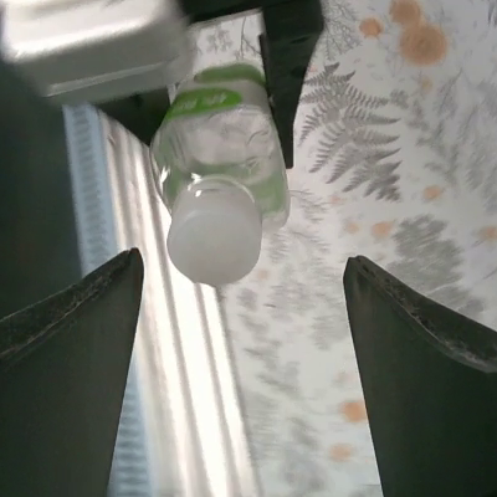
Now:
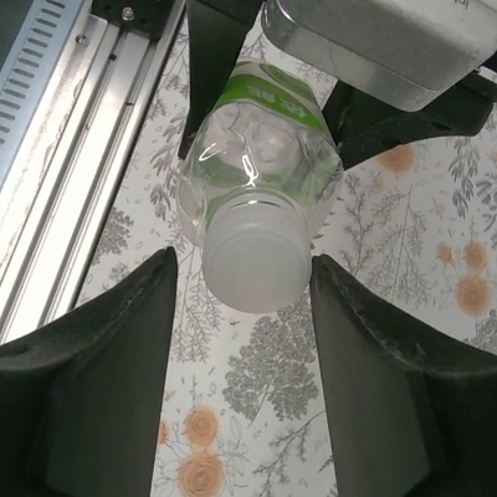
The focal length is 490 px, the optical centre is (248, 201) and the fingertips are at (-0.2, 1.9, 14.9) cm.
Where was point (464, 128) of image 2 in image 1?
[312, 30]
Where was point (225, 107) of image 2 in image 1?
[156, 143]
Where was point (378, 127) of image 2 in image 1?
[275, 70]
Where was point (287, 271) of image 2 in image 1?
[237, 240]
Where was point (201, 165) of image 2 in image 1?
[165, 190]
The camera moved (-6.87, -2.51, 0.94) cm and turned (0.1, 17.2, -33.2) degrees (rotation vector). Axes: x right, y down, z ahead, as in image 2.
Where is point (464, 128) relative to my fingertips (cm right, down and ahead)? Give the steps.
In image 1: (312, 30)
Lens distortion: small
Corrected for the turn = (312, 30) rotated by (-0.1, -17.2, 33.2) degrees = (254, 55)
Parallax in x = 254 - 464 = -210 px
Pixels from centre = 254 - 248 = 6 px
Depth = (focal length * move right - pixels from centre * move ahead) / parallax = (490 * (-6.87) - 6 * 0.94) / (-210) = (-3366.3 - 5.64) / (-210) = -3371.94 / (-210) = 16.1 cm
Right of the camera = (x - centre x) * depth / focal length = (464 - 248) * 16.1 / 490 = 7.1 cm
Down from the camera = (y - centre y) * depth / focal length = (128 - 201) * 16.1 / 490 = -2.4 cm
From the fingertips = (right, down, depth) - fingertips = (7.1, -2.4, 16.1) - (-0.2, 1.9, 14.9) = (7.3, -4.3, 1.2) cm
Between the fingers? no
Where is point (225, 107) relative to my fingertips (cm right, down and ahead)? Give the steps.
In image 1: (156, 143)
Lens distortion: small
Corrected for the turn = (156, 143) rotated by (-0.1, -17.2, 33.2) degrees = (52, 49)
Parallax in x = 52 - 225 = -173 px
Pixels from centre = 52 - 248 = -196 px
Depth = (focal length * move right - pixels from centre * move ahead) / parallax = (490 * (-6.87) - (-196) * 0.94) / (-173) = (-3366.3 - (-184.24)) / (-173) = -3182.06 / (-173) = 18.4 cm
Right of the camera = (x - centre x) * depth / focal length = (225 - 248) * 18.4 / 490 = -0.9 cm
Down from the camera = (y - centre y) * depth / focal length = (107 - 201) * 18.4 / 490 = -3.5 cm
From the fingertips = (right, down, depth) - fingertips = (-0.9, -3.5, 18.4) - (-0.2, 1.9, 14.9) = (-0.7, -5.4, 3.5) cm
Between the fingers? no
